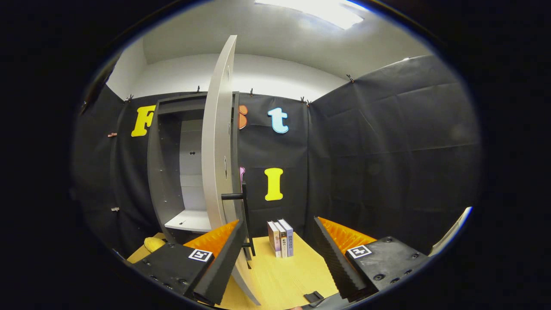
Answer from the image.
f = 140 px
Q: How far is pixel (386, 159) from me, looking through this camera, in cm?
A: 51.4cm
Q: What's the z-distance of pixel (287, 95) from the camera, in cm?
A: 135.4cm
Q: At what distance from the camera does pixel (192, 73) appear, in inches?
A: 36.6in
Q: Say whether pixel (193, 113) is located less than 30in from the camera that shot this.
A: yes
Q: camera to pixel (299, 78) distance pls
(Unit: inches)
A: 59.8in
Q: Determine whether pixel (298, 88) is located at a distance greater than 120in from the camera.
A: no
